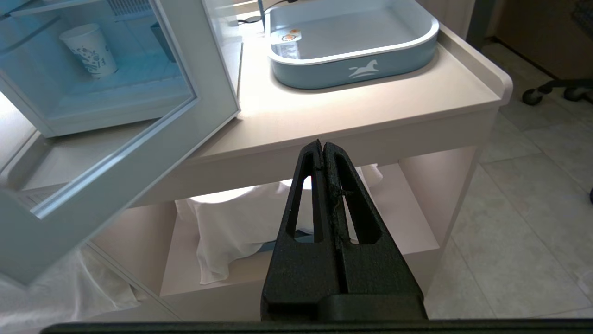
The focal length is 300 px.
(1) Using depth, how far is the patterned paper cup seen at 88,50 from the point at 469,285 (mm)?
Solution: 1369 millimeters
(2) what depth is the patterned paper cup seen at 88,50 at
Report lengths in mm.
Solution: 591 millimeters
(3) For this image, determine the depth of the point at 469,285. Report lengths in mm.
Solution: 1126 millimeters
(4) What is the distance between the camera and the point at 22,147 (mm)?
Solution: 540 millimeters
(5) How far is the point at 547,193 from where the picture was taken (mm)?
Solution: 1330 millimeters
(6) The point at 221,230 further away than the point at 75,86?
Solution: yep
